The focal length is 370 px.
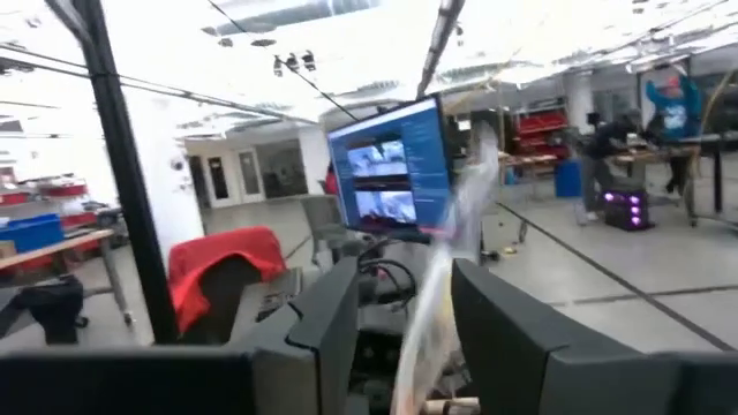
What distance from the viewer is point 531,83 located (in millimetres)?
5523

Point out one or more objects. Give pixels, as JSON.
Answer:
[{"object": "blurred wrapped toothbrush", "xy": [444, 277]}]

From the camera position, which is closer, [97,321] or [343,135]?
[343,135]

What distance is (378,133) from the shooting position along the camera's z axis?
120.5cm

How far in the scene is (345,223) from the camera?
1586 millimetres

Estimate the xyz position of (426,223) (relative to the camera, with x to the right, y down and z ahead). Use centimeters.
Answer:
(16.8, 4.3, 110.9)

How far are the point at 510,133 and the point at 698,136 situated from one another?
223.8 cm

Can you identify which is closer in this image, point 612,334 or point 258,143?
point 612,334

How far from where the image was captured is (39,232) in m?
2.993

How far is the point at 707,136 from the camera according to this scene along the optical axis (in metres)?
3.805

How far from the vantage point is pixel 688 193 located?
13.799 ft

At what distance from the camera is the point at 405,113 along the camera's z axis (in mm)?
1067

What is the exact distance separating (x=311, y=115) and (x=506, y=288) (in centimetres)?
572.5

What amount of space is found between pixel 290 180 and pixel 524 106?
3.671 m

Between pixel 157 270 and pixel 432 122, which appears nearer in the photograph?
pixel 157 270

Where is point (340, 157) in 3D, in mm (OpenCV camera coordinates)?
(-112, -202, 1478)

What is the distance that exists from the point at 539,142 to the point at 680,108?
5.744ft

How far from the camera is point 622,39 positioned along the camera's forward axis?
4937mm
